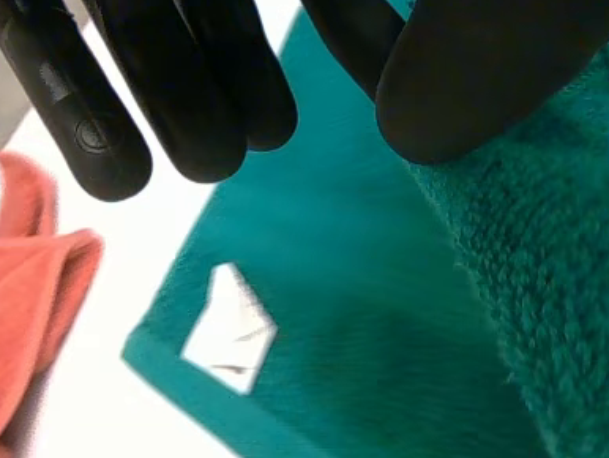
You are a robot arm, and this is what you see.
Can you tell if the white label at <232, 327> is closer to the camera than point <322, 400>? Answer yes or no.
=> No
Quick one: point <332, 272> or point <447, 442>, which is farther out from the camera?
=> point <332, 272>
Would you say point <257, 394> or point <239, 264> is farther from the camera?
=> point <239, 264>
Does point <220, 416> or point <188, 251> sit farther from the camera?
=> point <188, 251>
Tell me the distance between the white label at <232, 327> and point <220, 416>. Use metres. Leave out the unit.
=> 0.037
